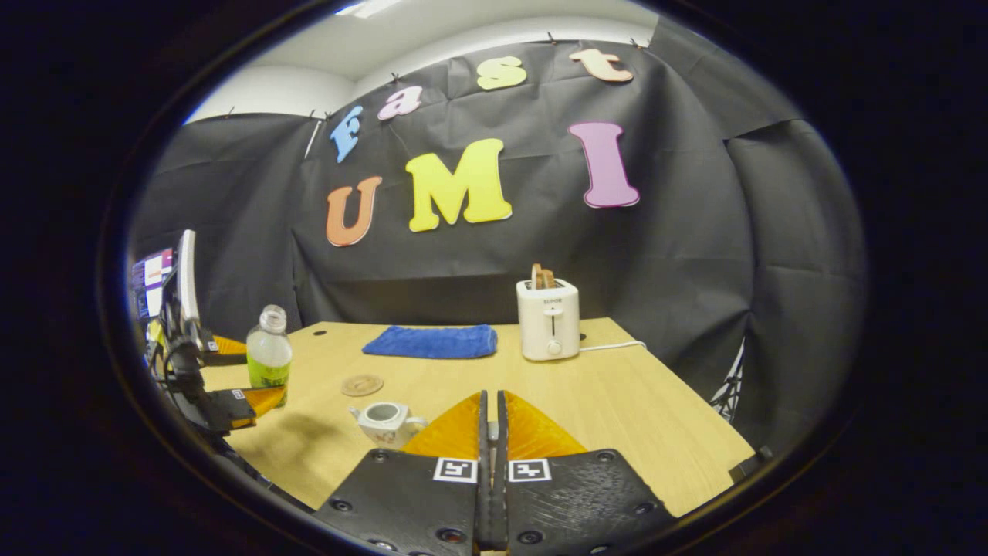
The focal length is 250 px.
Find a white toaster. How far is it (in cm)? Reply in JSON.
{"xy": [546, 306], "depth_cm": 47.5}
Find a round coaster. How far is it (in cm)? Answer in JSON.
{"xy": [361, 384], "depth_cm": 39.8}
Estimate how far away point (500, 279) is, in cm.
73.4
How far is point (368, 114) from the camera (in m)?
0.819
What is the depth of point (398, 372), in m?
0.472
